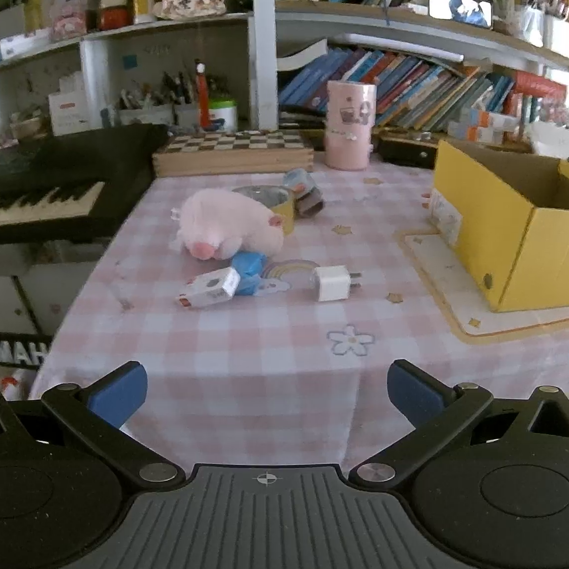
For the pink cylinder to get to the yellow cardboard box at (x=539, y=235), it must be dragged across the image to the right.
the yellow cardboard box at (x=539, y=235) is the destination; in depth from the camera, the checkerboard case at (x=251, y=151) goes closer
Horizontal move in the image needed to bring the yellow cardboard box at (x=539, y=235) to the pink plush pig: left.
